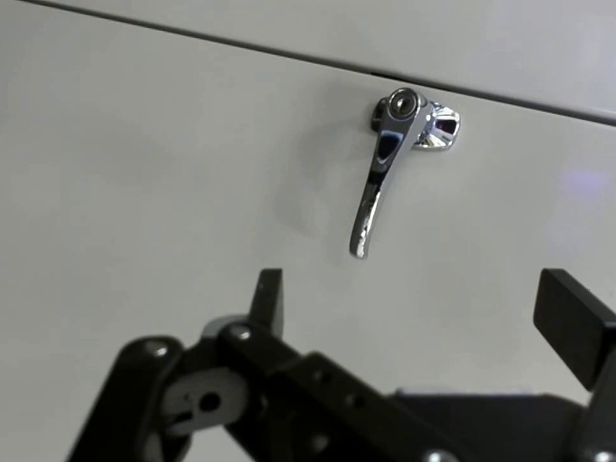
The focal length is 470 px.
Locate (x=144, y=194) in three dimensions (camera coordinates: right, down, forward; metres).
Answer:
(-0.134, -0.030, 0.389)

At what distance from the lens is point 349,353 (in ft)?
1.035

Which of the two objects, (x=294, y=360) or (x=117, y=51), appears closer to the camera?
(x=294, y=360)

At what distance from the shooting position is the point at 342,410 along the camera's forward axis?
0.082m

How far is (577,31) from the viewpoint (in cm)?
28.9

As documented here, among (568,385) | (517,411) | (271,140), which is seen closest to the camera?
(517,411)

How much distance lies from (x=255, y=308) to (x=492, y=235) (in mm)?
210

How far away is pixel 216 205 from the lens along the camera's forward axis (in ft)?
1.195

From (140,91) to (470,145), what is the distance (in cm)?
27.5

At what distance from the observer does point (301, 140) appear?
13.56 inches

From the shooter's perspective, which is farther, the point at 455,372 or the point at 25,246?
the point at 25,246

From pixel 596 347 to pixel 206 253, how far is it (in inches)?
11.21

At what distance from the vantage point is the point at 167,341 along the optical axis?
111 millimetres

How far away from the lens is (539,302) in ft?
0.512

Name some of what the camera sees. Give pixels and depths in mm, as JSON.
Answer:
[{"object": "handle", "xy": [376, 172], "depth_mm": 281}]

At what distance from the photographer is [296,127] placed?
1.137 feet

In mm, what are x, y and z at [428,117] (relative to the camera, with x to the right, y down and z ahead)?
(75, -71, 293)

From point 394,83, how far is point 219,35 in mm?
156
